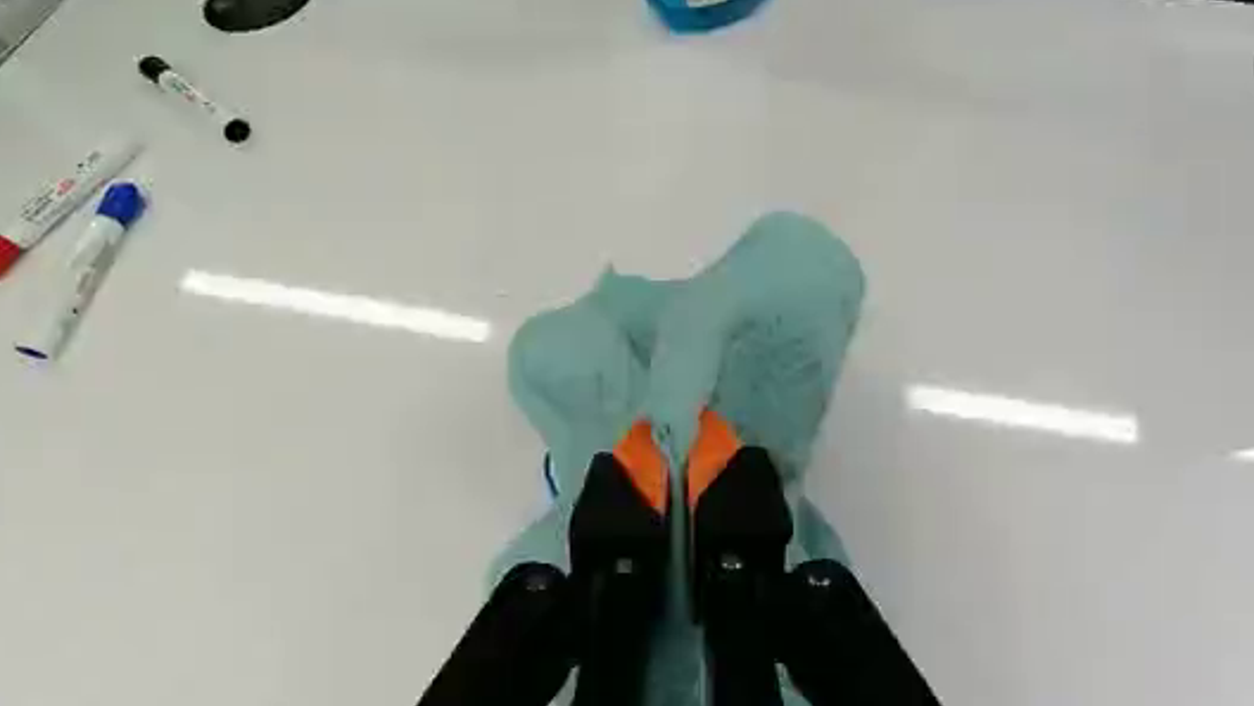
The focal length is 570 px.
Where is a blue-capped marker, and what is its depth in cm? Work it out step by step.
Pixel: (119, 207)
Edges: (34, 358), (134, 183)
Apparent size = sqrt((134 - 34)^2 + (358 - 183)^2) = 202 px
Real size ≈ 12.3 cm
Depth = focal length * real size / apparent size = 570 * 12.3 / 202 = 34.7 cm
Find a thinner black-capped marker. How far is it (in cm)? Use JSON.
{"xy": [153, 65], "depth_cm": 41.5}
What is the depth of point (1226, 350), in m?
0.31
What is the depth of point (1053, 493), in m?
0.28
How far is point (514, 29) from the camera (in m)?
0.45
